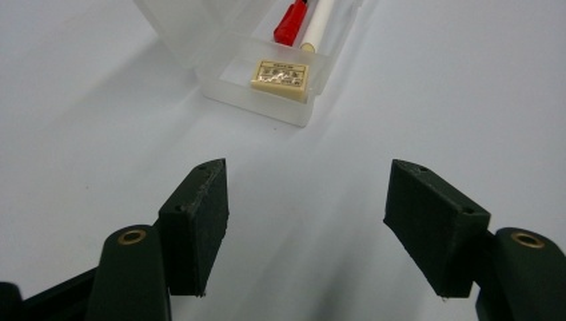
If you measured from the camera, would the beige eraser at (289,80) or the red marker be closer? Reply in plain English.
The beige eraser is the nearer one.
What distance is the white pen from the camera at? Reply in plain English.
I'd say 0.20 m.
